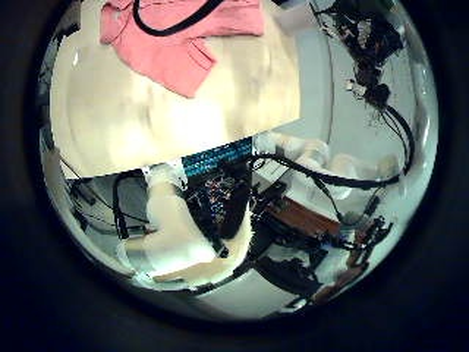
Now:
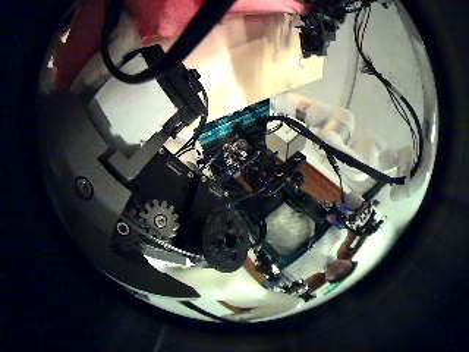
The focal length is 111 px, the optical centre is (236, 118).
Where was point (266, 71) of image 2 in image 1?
[248, 113]
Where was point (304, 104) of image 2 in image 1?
[282, 141]
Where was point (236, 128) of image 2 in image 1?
[221, 164]
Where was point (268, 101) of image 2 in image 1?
[251, 140]
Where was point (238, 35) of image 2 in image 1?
[227, 83]
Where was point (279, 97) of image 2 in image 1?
[260, 136]
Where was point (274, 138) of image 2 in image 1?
[260, 181]
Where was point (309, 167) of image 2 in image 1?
[299, 207]
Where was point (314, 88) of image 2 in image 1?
[295, 130]
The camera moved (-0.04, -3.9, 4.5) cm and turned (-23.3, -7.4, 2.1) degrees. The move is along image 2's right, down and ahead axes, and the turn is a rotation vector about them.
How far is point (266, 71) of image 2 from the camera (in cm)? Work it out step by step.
In image 1: (248, 113)
Lens distortion: small
Corrected for the turn = (248, 113) rotated by (23.3, 7.4, -2.1) degrees = (264, 63)
Parallax in y = 63 - 71 = -8 px, too small to triangulate
Estimated depth ≈ 33.1 cm
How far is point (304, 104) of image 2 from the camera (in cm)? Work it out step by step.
In image 1: (282, 141)
Lens distortion: too large to triangulate
Estimated depth ≈ 35.3 cm
